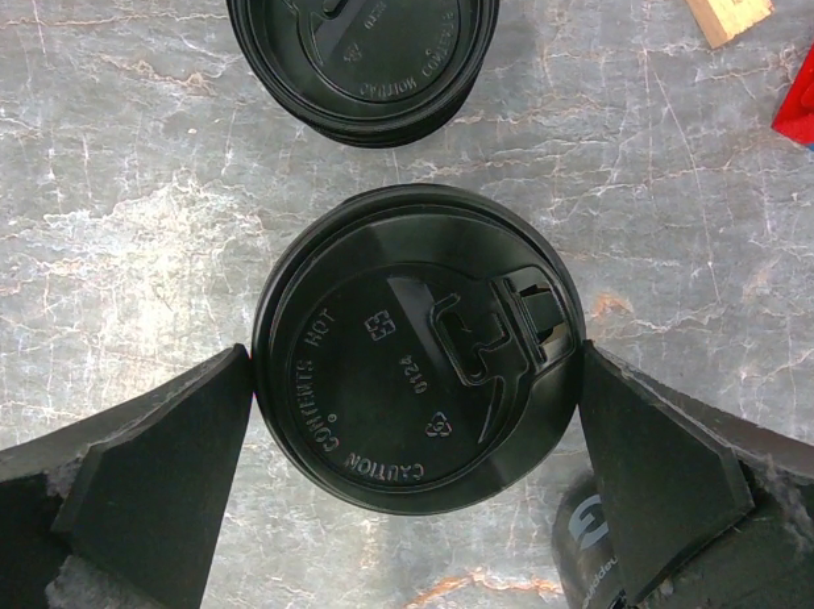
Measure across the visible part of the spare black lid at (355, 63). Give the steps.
True size ≈ 8.4 cm
Opposite edges: (248, 63), (482, 63)
Size in the image = 482 - 248 = 234 px
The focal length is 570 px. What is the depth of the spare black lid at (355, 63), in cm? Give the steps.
Distance from the camera = focal length × true size / size in the image = 570 × 8.4 / 234 = 20.5 cm
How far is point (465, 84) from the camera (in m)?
0.206
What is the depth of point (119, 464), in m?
0.083
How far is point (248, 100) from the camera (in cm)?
25.5
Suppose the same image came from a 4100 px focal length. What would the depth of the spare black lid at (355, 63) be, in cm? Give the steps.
Distance from the camera = focal length × true size / size in the image = 4100 × 8.4 / 234 = 147.2 cm
